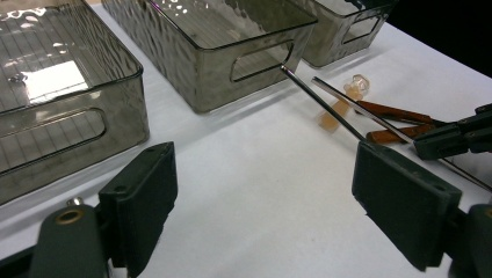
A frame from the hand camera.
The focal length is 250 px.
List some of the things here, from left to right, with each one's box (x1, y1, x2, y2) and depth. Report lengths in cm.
- gray transparent plastic bin: [0, 0, 149, 204]; 15.0 cm
- small metal screw: [66, 197, 84, 206]; 18.3 cm
- gray transparent plastic bin: [102, 0, 317, 114]; 20.6 cm
- gray transparent plastic bin: [294, 0, 398, 67]; 31.3 cm

